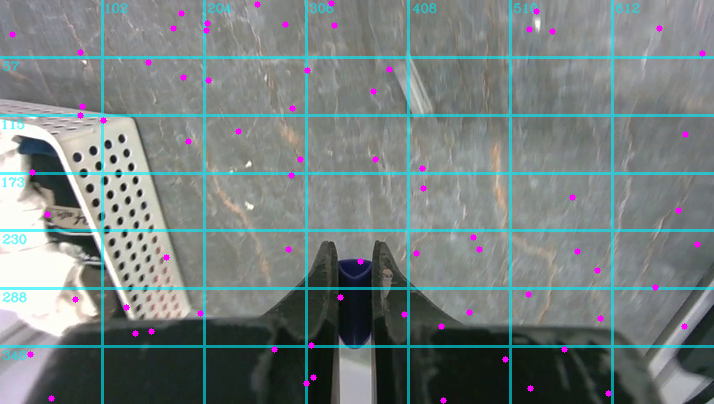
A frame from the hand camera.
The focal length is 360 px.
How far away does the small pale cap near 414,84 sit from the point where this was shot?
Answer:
Around 259 mm
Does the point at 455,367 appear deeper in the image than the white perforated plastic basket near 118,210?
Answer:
No
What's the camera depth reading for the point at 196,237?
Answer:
Around 416 mm
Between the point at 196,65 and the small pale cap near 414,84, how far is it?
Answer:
Around 189 mm
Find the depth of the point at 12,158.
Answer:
Around 336 mm
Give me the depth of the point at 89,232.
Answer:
Around 349 mm
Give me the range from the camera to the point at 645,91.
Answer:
Around 221 mm
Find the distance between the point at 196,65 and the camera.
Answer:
Around 309 mm
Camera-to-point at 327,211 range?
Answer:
Around 341 mm
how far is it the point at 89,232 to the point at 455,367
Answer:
Around 419 mm
